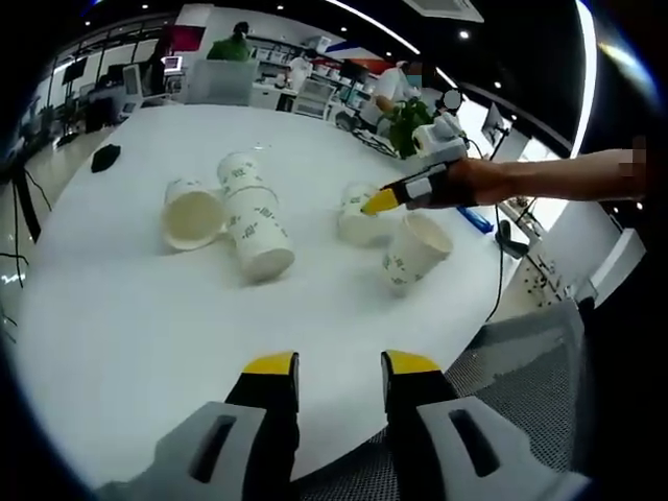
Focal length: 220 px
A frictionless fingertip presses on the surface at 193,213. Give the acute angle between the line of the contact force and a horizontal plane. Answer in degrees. 5
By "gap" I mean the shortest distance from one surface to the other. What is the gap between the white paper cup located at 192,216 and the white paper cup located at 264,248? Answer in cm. 1.6
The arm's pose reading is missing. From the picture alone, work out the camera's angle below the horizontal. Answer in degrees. 39
